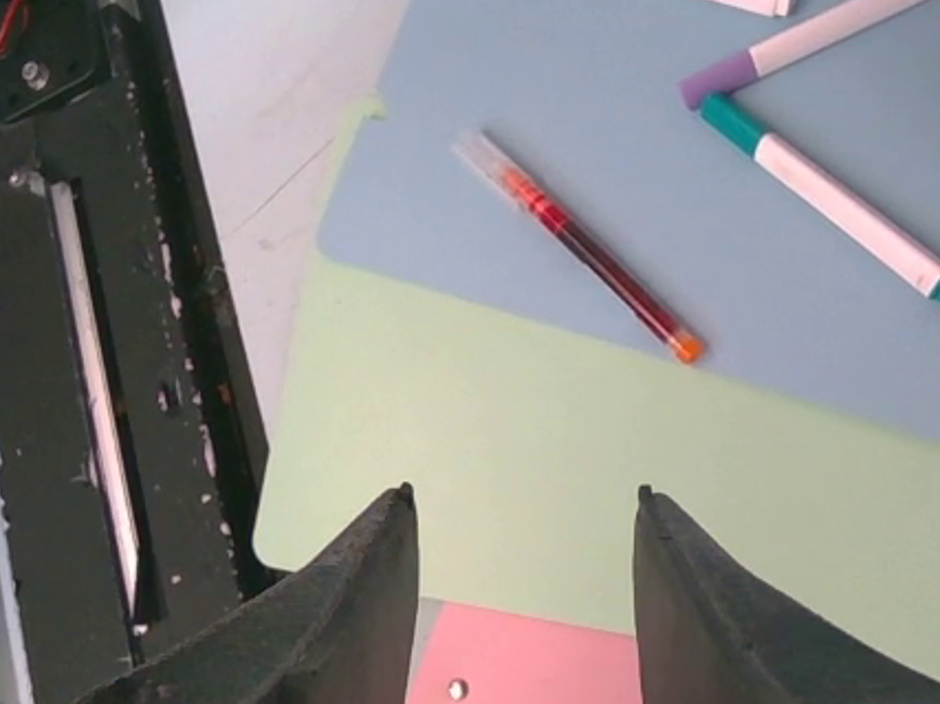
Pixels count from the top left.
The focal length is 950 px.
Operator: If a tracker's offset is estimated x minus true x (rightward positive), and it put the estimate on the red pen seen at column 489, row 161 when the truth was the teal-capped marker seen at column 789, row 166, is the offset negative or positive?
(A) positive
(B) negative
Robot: B
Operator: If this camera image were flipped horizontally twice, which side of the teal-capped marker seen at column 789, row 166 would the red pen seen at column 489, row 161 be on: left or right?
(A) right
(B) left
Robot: B
